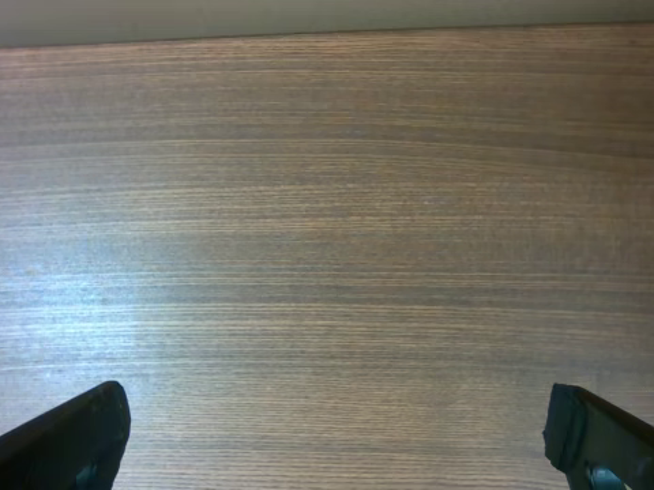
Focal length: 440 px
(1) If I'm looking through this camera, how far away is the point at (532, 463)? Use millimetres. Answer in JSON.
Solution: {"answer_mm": 287}
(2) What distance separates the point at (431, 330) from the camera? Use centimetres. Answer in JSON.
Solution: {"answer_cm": 31.4}
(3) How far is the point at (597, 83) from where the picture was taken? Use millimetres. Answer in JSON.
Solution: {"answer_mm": 351}
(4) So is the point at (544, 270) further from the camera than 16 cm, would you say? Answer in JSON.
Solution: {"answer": true}
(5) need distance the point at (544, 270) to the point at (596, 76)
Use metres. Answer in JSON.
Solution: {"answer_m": 0.173}
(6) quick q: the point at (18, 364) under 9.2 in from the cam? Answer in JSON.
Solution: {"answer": false}
